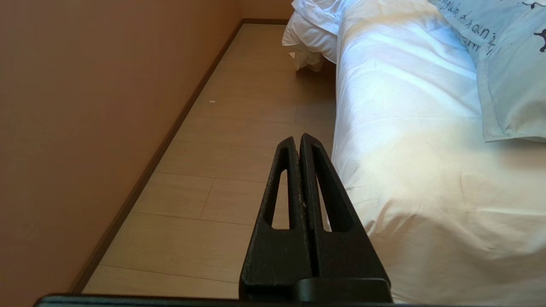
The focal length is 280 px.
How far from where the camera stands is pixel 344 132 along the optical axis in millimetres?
515

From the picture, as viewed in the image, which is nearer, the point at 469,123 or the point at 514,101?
the point at 514,101

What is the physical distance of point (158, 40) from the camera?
1138 mm

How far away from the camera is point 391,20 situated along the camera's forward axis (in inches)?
29.39

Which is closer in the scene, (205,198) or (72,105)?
(72,105)

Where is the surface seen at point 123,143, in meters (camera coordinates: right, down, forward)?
(-0.529, -0.049, 0.970)

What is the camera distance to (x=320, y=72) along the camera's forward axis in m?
1.75

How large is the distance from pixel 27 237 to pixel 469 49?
104.8 cm

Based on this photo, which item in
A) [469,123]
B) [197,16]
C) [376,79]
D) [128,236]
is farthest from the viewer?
[197,16]

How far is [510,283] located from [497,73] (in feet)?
0.99

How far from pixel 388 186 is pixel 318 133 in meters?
0.98

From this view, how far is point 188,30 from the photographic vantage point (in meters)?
1.41

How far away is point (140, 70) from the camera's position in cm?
104.2

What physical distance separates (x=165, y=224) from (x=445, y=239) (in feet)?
2.88

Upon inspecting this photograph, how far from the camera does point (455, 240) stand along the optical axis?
0.36m

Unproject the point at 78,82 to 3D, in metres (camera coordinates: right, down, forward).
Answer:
(-0.545, -0.208, 0.764)

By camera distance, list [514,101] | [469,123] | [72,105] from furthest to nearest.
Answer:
[72,105] → [469,123] → [514,101]

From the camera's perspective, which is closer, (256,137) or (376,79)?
(376,79)

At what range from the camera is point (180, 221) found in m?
0.99

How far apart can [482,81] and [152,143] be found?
1099 mm

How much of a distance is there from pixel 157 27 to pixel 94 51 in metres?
0.39

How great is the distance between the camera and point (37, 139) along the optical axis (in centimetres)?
65.6

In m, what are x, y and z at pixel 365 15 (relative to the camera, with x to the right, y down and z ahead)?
(0.269, -0.415, 0.803)
